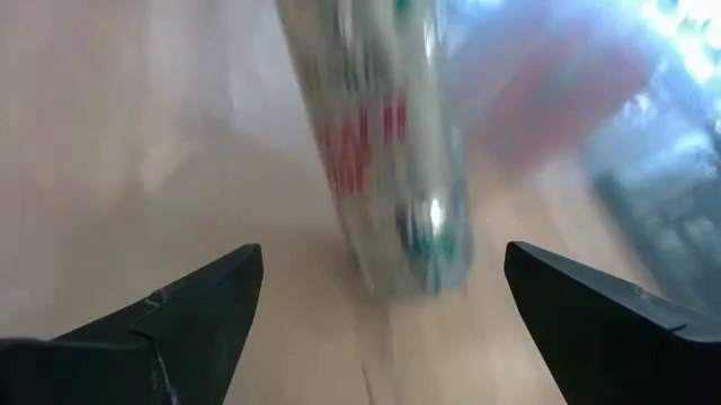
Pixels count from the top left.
As far as I can tell, pixel (630, 362) is 0.065 m from the camera.
As far as I can tell, pixel (152, 307) is 0.068 m from the camera.
As far as I can tell, pixel (54, 125) is 0.146 m from the camera.
As far as I can tell, pixel (138, 237) is 0.140 m from the camera.
As far as I can tell, pixel (487, 362) is 0.198 m from the camera.
